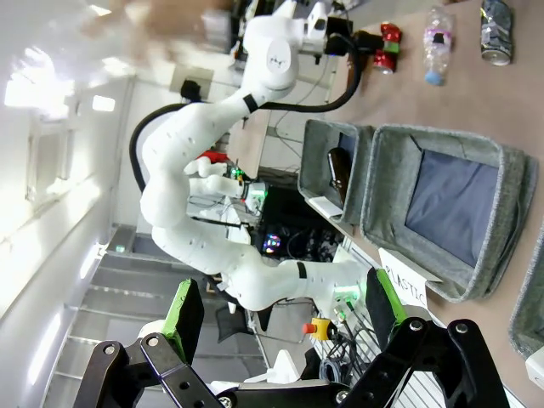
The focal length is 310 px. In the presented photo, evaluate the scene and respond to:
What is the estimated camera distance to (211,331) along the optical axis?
12.987ft

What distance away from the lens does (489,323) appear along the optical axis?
36.3 centimetres

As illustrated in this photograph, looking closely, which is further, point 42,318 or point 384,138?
point 42,318

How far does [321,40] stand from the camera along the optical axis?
1.987 ft

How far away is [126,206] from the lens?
5.806 metres

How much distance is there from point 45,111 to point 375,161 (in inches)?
115.03

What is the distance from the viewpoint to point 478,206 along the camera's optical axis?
416mm

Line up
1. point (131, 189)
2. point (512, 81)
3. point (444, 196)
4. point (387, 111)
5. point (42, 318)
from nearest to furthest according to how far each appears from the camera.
point (512, 81) → point (444, 196) → point (387, 111) → point (42, 318) → point (131, 189)

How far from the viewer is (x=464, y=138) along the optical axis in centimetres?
35.8

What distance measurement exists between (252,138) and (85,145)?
268.0cm

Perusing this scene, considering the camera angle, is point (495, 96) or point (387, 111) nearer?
point (495, 96)

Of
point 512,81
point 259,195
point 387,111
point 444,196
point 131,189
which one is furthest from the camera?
point 131,189

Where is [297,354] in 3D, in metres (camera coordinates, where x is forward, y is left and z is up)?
(2.726, -0.234, -1.378)

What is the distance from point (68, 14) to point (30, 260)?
2.320 m

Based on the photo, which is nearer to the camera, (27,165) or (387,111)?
(387,111)

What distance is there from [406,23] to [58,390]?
3644 millimetres

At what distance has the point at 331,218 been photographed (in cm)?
72.6

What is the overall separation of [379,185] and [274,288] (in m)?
0.421

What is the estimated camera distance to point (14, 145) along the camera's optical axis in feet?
5.805

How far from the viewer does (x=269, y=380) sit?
113.5 cm

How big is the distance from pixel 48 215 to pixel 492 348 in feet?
11.213

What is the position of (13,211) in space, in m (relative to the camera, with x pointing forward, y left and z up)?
(1.865, 2.090, -0.007)

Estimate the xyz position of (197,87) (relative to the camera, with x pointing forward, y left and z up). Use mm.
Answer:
(5575, 1454, 2394)
